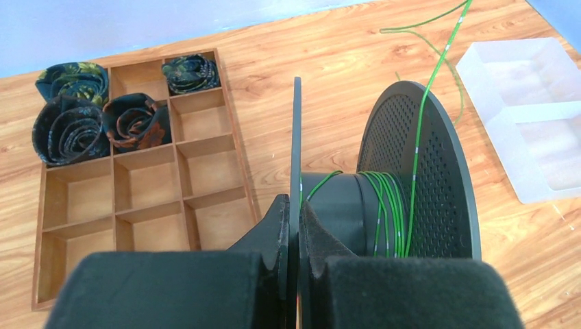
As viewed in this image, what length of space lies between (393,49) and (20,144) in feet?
2.19

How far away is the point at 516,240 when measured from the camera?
0.43 metres

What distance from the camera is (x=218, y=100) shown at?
0.48 metres

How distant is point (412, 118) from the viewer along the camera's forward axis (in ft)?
0.52

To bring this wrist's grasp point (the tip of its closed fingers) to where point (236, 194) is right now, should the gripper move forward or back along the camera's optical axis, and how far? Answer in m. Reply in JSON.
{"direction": "forward", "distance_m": 0.270}

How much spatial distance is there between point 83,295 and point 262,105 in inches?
19.54

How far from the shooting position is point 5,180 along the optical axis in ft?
1.41

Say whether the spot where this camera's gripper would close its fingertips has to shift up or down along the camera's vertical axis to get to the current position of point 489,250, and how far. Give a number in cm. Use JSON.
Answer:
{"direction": "down", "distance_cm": 10.1}

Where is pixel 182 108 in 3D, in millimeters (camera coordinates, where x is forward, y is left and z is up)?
(477, 183, 95)

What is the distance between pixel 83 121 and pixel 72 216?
0.14 m

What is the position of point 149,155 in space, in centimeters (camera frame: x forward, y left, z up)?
(42.1, 20.9, 1.7)

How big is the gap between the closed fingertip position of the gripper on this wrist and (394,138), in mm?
78

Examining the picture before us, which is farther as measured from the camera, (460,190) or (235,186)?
(235,186)

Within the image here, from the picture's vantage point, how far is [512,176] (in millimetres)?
464

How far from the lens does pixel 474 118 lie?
0.52 m

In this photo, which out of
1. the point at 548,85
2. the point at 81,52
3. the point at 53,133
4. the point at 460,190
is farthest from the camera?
the point at 548,85

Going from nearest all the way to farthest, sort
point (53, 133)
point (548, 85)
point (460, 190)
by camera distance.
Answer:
point (460, 190), point (53, 133), point (548, 85)

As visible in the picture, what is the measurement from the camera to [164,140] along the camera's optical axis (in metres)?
0.42

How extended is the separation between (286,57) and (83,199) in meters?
0.41

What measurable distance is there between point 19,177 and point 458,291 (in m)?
0.58

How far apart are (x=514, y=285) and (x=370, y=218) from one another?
0.38 meters

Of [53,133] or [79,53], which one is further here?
[79,53]

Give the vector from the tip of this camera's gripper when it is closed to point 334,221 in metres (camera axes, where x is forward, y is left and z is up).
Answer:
(0.010, -0.021, -0.011)

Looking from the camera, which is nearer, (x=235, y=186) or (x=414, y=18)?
(x=235, y=186)

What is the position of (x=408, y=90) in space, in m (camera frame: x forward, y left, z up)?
(0.167, -0.064, 0.043)

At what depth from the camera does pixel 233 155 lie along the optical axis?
1.518ft

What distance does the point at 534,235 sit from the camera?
1.429 feet
